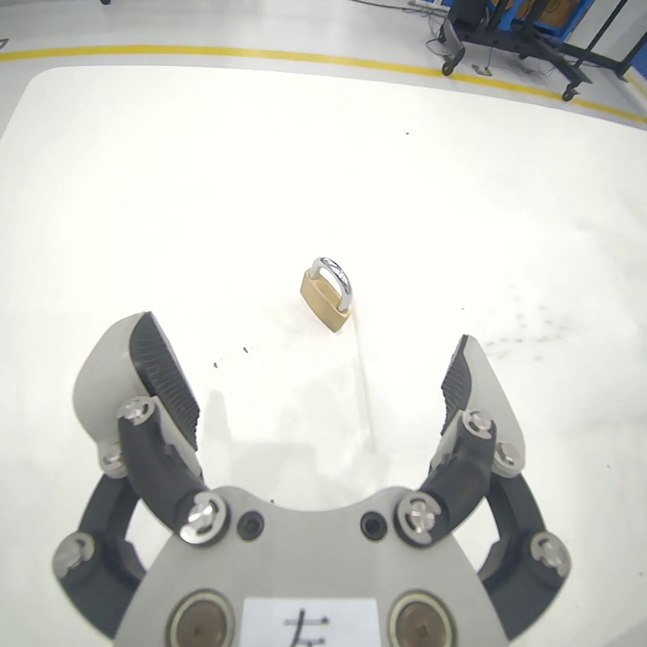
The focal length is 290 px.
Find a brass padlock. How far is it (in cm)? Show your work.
Location: (331, 306)
Edges: (307, 270), (350, 313)
Size in the image = sqrt((350 - 307)^2 + (313 - 270)^2) = 61 px
True size: about 4.3 cm
Depth = focal length * true size / size in the image = 290 * 4.3 / 61 = 20.4 cm
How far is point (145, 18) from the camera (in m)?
1.593
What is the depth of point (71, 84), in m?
0.280
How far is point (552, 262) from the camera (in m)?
0.293
